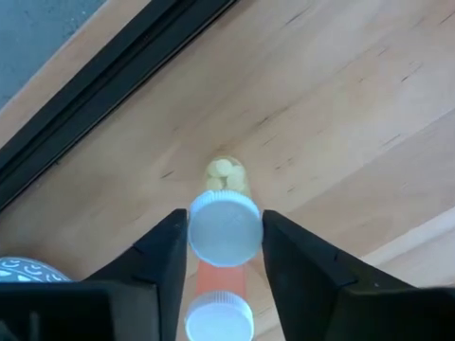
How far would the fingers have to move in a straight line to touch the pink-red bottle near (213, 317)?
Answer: 3.4cm.
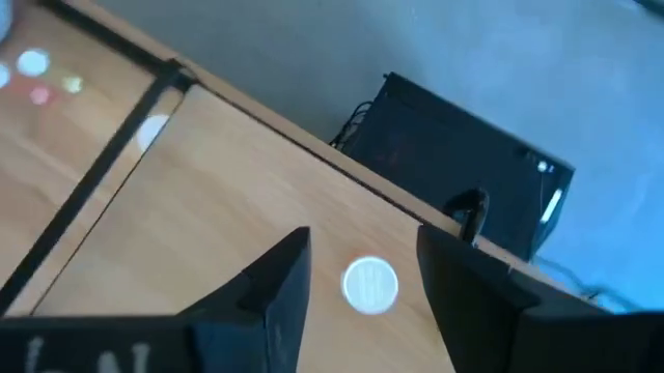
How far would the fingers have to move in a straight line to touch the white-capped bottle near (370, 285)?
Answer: 11.7cm.
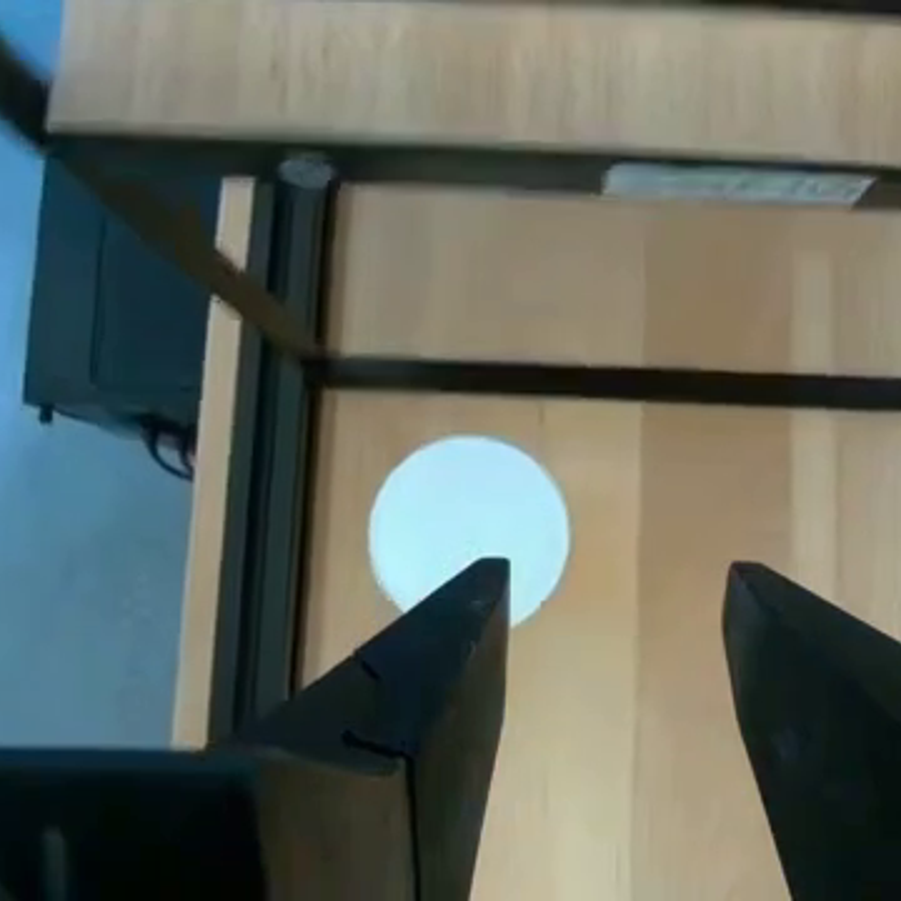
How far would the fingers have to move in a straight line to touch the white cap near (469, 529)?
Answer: 8.0cm.
